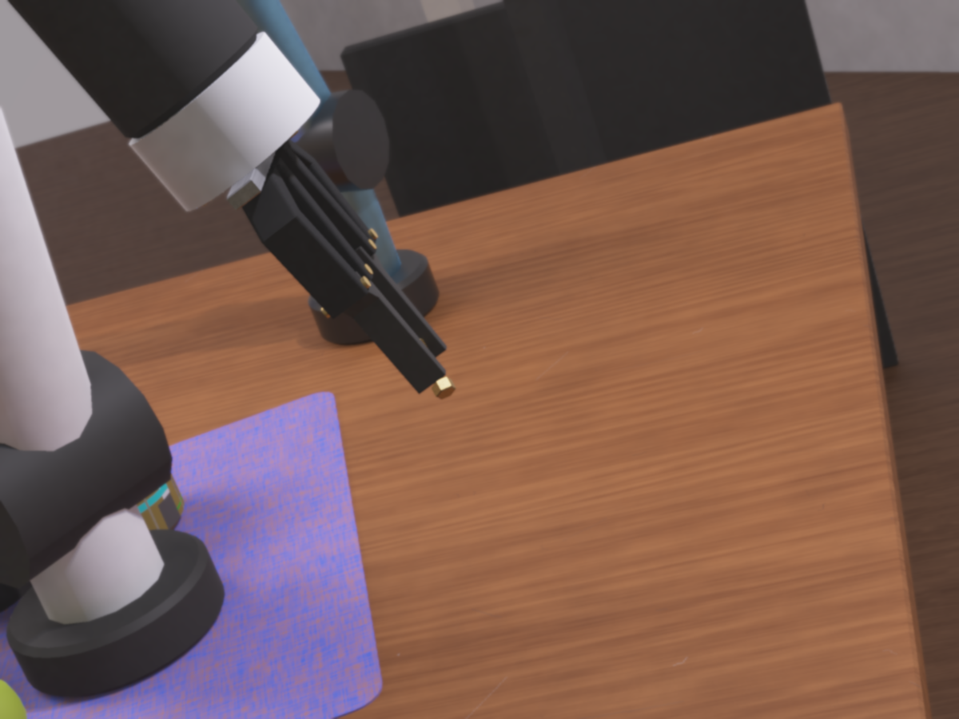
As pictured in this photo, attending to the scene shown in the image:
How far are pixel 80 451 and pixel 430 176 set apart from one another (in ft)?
5.603

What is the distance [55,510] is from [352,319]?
40.9 cm

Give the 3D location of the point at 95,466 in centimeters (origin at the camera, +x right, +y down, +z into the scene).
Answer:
(-21.0, 5.9, 102.2)

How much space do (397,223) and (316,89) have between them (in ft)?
0.966

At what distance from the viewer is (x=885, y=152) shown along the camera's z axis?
11.436 feet

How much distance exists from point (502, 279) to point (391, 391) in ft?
0.544

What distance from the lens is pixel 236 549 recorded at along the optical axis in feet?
3.787

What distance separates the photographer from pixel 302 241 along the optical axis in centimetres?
68.6

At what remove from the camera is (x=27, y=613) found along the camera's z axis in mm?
1087

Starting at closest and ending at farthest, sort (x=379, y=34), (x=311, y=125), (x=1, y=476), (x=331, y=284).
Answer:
1. (x=331, y=284)
2. (x=1, y=476)
3. (x=311, y=125)
4. (x=379, y=34)

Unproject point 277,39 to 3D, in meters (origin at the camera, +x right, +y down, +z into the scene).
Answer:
(-0.140, -0.222, 1.294)

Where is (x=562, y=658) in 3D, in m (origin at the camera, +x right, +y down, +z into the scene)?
(0.041, 0.150, 0.935)

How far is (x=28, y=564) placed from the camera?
1007mm

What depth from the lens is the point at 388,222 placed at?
1617 millimetres

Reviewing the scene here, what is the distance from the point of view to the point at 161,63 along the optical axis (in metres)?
0.670

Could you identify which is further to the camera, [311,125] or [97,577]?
[311,125]

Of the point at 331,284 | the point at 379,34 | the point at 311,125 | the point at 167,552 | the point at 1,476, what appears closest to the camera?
the point at 331,284

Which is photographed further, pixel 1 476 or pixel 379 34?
pixel 379 34

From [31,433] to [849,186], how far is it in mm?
643

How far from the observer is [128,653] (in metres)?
1.036

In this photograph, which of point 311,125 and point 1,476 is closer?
point 1,476

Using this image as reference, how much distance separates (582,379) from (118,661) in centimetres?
35.6

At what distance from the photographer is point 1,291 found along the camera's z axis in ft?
3.133
